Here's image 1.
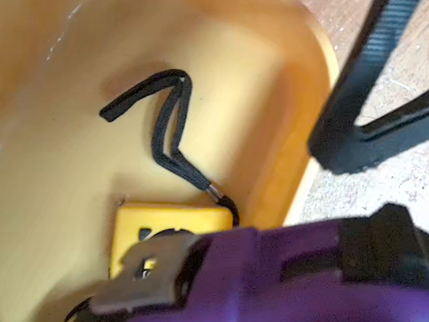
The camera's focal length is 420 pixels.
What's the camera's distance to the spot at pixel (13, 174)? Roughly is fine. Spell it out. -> ten inches
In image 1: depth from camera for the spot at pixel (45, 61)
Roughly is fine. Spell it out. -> ten inches
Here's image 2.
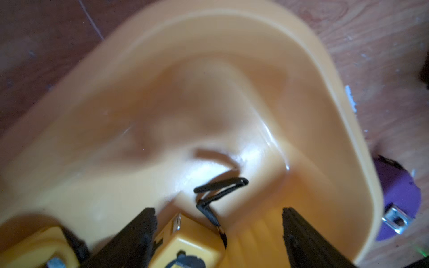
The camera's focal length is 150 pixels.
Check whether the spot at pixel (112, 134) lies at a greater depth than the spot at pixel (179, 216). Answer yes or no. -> no
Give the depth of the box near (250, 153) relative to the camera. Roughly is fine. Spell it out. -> five inches
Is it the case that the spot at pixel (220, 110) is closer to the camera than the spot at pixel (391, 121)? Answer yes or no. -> yes
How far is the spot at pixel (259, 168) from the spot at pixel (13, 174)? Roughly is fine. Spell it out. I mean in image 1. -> five inches
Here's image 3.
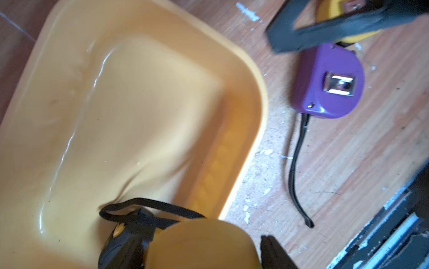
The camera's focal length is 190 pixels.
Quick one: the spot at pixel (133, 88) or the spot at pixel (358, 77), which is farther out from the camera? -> the spot at pixel (358, 77)
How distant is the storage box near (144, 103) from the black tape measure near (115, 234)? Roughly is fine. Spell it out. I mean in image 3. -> five inches
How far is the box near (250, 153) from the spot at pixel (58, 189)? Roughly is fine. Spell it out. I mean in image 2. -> six inches
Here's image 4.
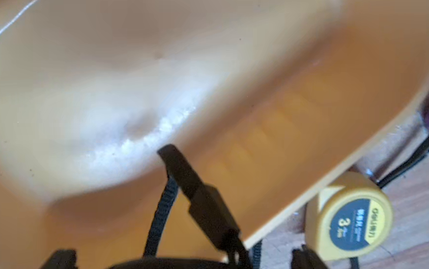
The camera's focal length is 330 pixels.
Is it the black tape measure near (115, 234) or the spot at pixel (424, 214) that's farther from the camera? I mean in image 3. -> the spot at pixel (424, 214)
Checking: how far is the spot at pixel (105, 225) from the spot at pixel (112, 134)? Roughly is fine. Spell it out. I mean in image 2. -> three inches
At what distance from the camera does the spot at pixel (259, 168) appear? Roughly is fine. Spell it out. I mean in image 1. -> ten inches
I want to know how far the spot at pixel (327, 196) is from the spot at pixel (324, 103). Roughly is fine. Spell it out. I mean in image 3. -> five inches
